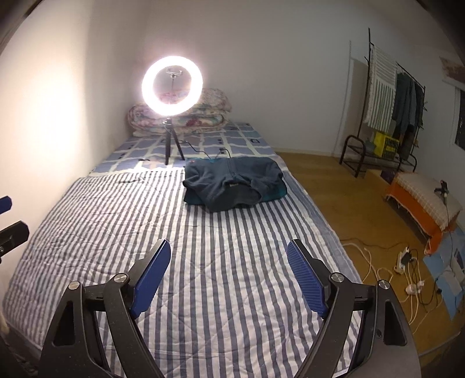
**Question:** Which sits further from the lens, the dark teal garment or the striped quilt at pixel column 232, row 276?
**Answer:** the dark teal garment

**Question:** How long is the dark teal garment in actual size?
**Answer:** around 12.0 inches

